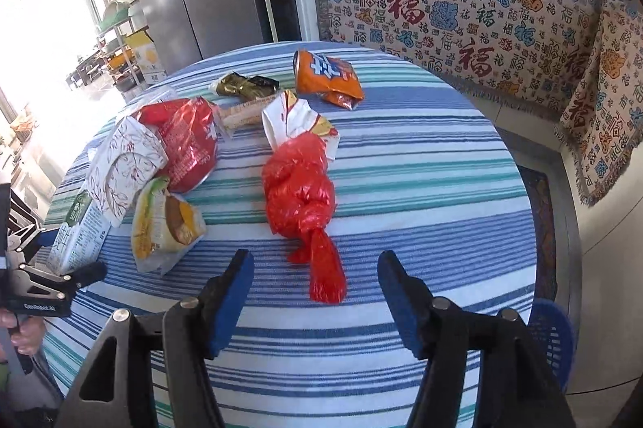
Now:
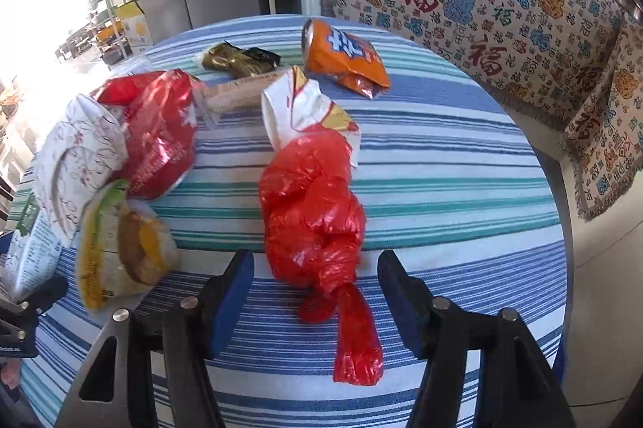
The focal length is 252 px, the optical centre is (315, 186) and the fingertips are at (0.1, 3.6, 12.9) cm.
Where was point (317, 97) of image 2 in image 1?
[307, 112]
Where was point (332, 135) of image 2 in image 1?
[312, 137]
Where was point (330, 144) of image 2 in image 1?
[309, 142]
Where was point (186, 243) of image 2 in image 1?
[212, 220]
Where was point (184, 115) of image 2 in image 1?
[207, 131]
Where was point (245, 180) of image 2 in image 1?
[254, 175]
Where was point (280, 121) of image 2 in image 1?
[276, 131]
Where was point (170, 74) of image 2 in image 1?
[194, 101]
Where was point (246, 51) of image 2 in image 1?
[251, 79]
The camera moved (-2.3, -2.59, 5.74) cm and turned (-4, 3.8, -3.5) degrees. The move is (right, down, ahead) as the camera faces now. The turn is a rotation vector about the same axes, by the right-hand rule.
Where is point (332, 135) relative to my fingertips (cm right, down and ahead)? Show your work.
Match in image 1: (312, 137)
Lens distortion: small
With the camera's turn undone = (312, 137) rotated by (4, -3.8, 3.5) degrees = (299, 118)
Shift in x = 299 - 332 = -33 px
Pixels from centre = 299 - 315 = -16 px
Depth = (focal length * move right - pixels from centre * move ahead) / shift = (252 * (-2.3) - (-16) * 5.74) / (-33) = (-579.6 - (-91.84)) / (-33) = -487.76 / (-33) = 14.8 cm
Right of the camera = (x - centre x) * depth / focal length = (332 - 315) * 14.8 / 252 = 1.0 cm
Down from the camera = (y - centre y) * depth / focal length = (135 - 186) * 14.8 / 252 = -3.0 cm
Offset = (right, down, depth) - fingertips = (1.0, -3.0, 14.8) - (0.1, 3.6, 12.9) = (0.9, -6.6, 1.9) cm
Is that point where the fingertips would close? no
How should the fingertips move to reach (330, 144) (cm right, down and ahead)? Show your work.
Match in image 1: (309, 142)
Lens distortion: small
With the camera's turn undone = (309, 142) rotated by (4, -3.8, 3.5) degrees = (295, 123)
Shift in x = 295 - 330 = -35 px
Pixels from centre = 295 - 315 = -20 px
Depth = (focal length * move right - pixels from centre * move ahead) / shift = (252 * (-2.3) - (-20) * 5.74) / (-35) = (-579.6 - (-114.8)) / (-35) = -464.8 / (-35) = 13.3 cm
Right of the camera = (x - centre x) * depth / focal length = (330 - 315) * 13.3 / 252 = 0.8 cm
Down from the camera = (y - centre y) * depth / focal length = (144 - 186) * 13.3 / 252 = -2.2 cm
Offset = (right, down, depth) - fingertips = (0.8, -2.2, 13.3) - (0.1, 3.6, 12.9) = (0.7, -5.8, 0.4) cm
Is that point where the fingertips would close? no
